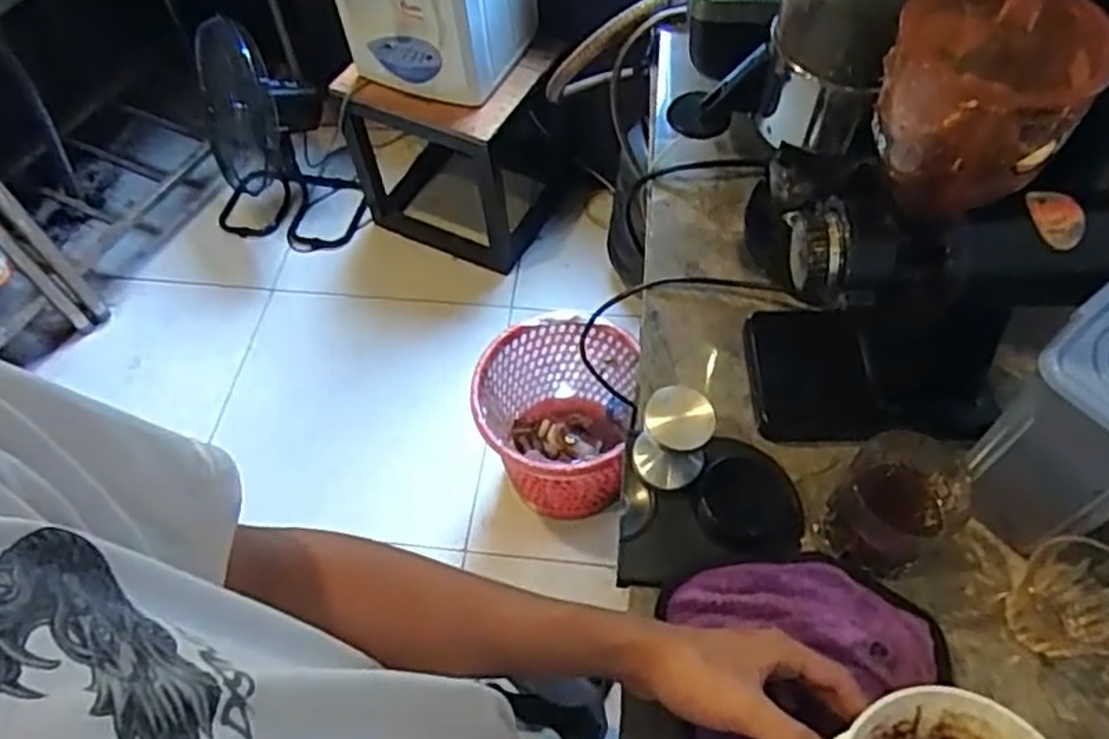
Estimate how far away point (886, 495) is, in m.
0.528
